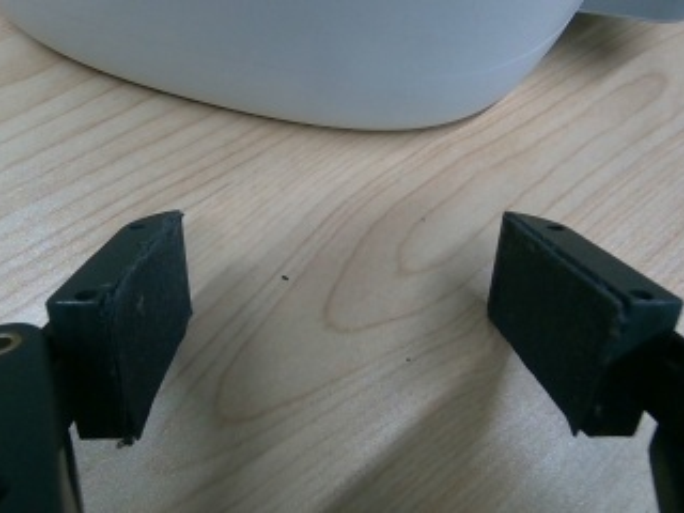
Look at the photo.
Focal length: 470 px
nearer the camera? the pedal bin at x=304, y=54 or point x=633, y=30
the pedal bin at x=304, y=54
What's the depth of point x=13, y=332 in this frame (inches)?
2.5 inches
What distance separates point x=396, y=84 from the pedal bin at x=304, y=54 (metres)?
0.023 metres
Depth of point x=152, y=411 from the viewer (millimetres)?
94 millimetres
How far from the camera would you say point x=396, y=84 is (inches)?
4.3 inches
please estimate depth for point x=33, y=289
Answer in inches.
4.1 inches
